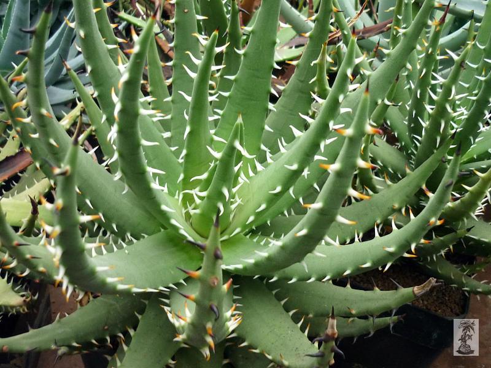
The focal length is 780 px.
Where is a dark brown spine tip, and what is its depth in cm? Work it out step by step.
Position in the image: (77, 131)
Endpoints: (74, 145), (81, 112)
Size in the image = √((81 - 74)² + (145 - 112)²) = 34 px
Actual size ≈ 2.8 cm
Depth = focal length · actual size / size in the image = 780 · 2.8 / 34 = 64.2 cm
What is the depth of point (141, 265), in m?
0.803
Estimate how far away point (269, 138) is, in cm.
96.0
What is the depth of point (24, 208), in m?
1.000
